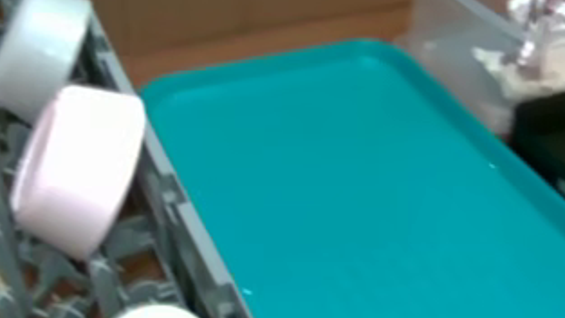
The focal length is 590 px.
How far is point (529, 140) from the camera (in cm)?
52.6
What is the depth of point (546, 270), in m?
0.449
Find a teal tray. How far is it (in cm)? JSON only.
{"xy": [430, 279], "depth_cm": 44.1}
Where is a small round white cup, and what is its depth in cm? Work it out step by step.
Location: (49, 26)
Opposite edges: (4, 37), (72, 67)
Apparent size = √((72 − 4)² + (67 − 37)²) = 74 px
True size ≈ 5.6 cm
Depth = focal length × true size ÷ apparent size = 590 × 5.6 ÷ 74 = 44.6 cm
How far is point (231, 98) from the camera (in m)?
0.597
